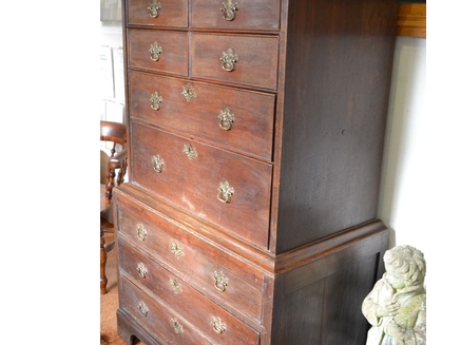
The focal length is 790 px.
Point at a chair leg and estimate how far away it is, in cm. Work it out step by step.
Location: (102, 264)
Endpoints: (101, 229), (103, 294)
Size in pixels = sqrt((103 - 101)^2 + (294 - 229)^2) = 65 px
Physical size ≈ 32.9 cm
Depth = focal length * physical size / size in pixels = 790 * 32.9 / 65 = 399.9 cm
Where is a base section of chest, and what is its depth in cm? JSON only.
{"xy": [248, 341], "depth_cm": 279.4}
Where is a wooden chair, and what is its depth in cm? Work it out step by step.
Location: (109, 185)
Endpoints: (102, 292), (115, 123)
Size in pixels = sqrt((115 - 102)^2 + (292 - 123)^2) = 169 px
Physical size ≈ 85.7 cm
Depth = focal length * physical size / size in pixels = 790 * 85.7 / 169 = 400.6 cm
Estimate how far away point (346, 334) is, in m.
3.023
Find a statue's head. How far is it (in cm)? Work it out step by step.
Location: (404, 266)
Endpoints: (390, 249), (419, 284)
Size in pixels = sqrt((419 - 390)^2 + (284 - 249)^2) = 45 px
Physical size ≈ 15.4 cm
Depth = focal length * physical size / size in pixels = 790 * 15.4 / 45 = 270.4 cm
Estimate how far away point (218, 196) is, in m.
2.822
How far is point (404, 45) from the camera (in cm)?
281.8
